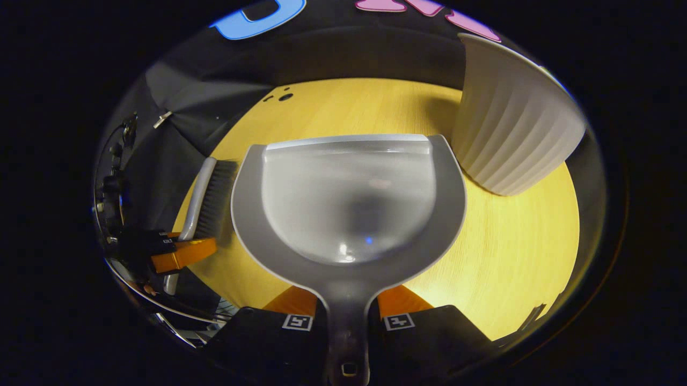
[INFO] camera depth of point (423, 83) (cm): 40.0
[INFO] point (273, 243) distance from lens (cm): 14.5
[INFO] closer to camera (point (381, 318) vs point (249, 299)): point (381, 318)
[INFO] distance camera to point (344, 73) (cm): 45.3
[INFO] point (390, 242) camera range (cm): 15.0
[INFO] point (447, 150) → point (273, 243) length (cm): 19.8
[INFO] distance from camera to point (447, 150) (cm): 14.6
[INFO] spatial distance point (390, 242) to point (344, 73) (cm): 62.2
